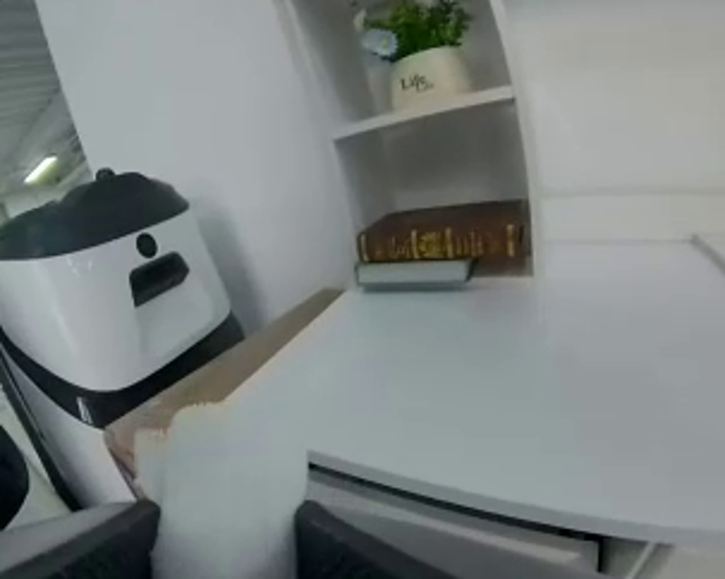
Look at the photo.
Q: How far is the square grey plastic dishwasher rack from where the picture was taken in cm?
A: no square grey plastic dishwasher rack in view
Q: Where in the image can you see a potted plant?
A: (415,29)
